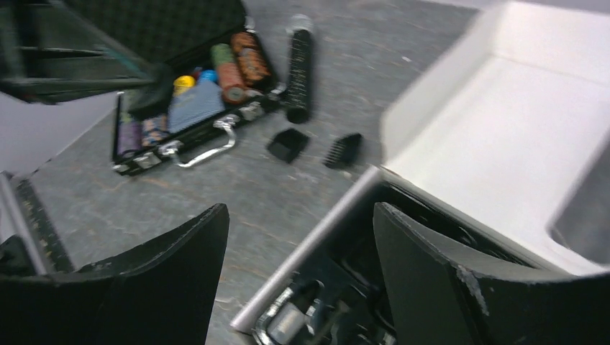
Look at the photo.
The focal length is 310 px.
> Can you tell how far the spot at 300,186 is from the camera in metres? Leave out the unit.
0.406
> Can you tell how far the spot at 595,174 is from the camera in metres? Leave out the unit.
0.314
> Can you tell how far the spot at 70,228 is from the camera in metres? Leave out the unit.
0.482
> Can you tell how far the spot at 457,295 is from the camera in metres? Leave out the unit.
0.069
